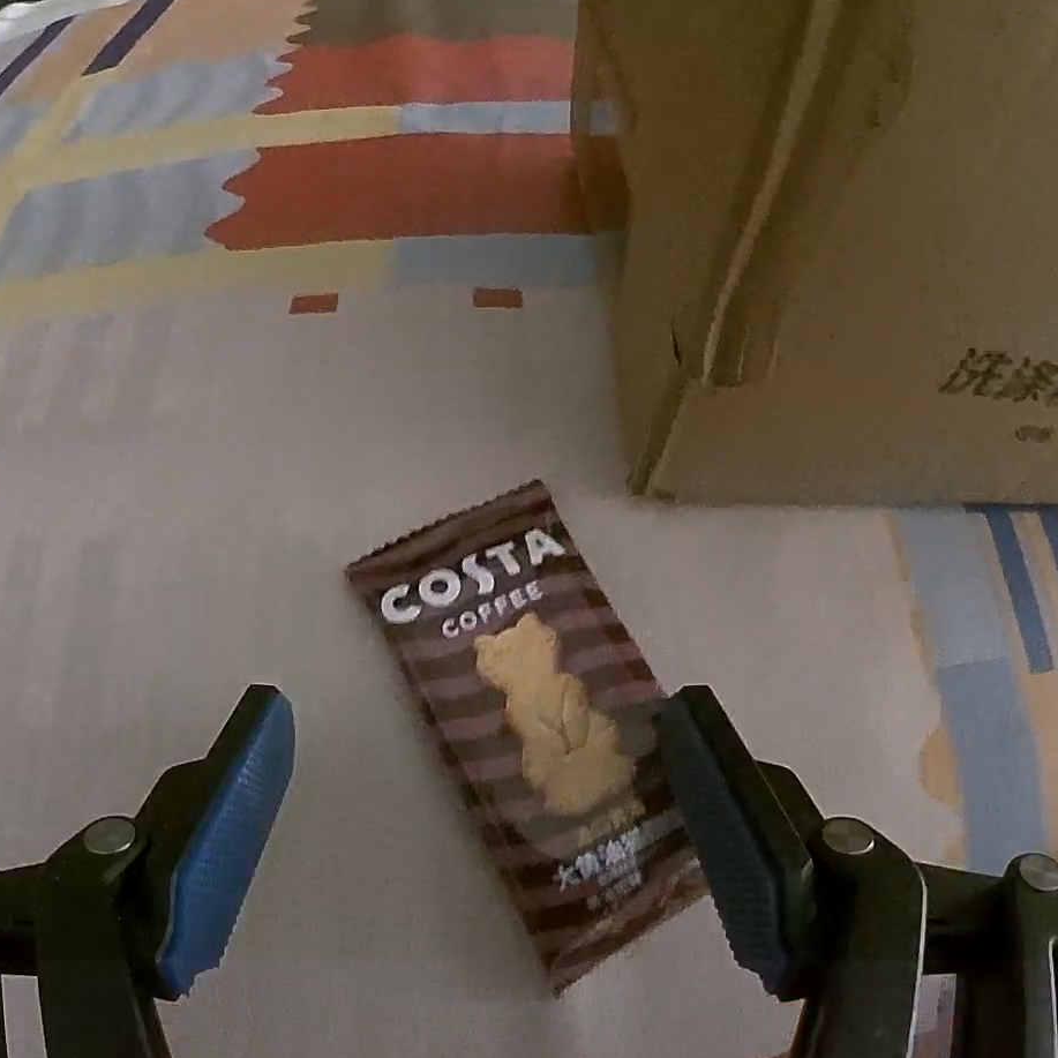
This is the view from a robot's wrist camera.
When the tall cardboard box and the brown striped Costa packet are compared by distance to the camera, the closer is the tall cardboard box.
